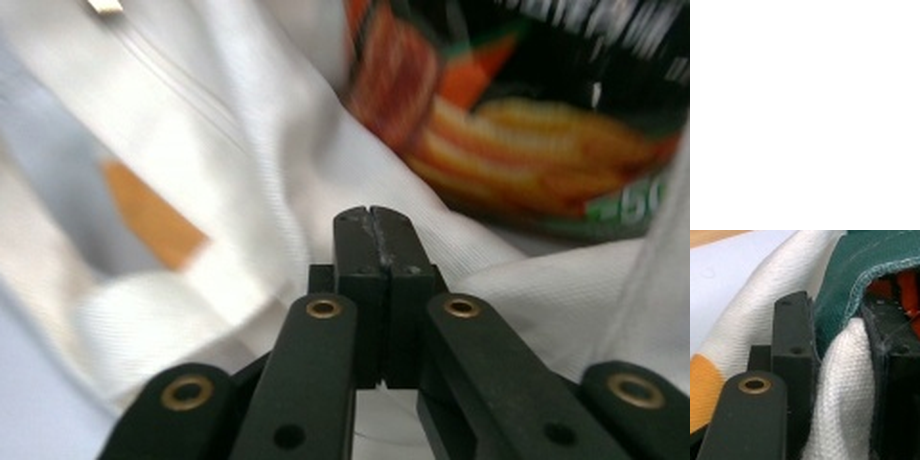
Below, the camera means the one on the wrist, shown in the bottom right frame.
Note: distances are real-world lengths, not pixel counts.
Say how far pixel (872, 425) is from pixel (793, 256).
Roughly 0.071 m in a straight line.
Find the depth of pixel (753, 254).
Pixel (753, 254) sits about 0.404 m away.
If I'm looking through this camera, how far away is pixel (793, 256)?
I'd say 0.137 m.
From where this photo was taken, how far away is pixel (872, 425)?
Maybe 0.090 m.
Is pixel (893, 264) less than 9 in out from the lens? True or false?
True.
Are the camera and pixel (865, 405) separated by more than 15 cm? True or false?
False.
